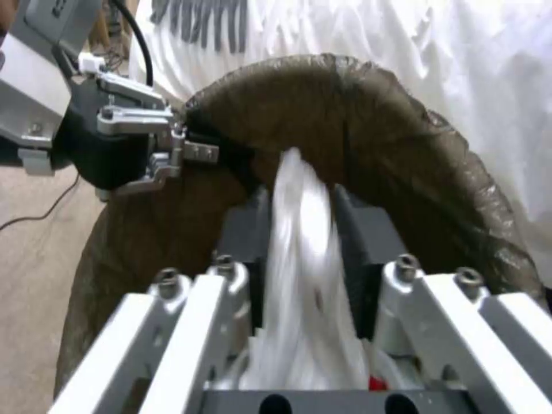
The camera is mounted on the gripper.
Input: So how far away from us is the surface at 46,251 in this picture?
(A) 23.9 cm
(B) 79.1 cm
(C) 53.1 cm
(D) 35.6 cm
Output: (B)
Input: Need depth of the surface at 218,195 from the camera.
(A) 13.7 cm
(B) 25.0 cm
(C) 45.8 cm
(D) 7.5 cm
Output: (B)
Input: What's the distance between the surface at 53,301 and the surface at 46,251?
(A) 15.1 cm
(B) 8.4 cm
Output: (A)
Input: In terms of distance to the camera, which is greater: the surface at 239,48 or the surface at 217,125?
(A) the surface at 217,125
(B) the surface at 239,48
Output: (B)
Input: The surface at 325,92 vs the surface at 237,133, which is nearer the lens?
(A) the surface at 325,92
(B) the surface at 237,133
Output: (A)
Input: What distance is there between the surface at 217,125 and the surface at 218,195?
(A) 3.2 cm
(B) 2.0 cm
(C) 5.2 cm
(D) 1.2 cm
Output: (C)
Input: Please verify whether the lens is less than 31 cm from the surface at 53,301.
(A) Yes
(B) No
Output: (B)
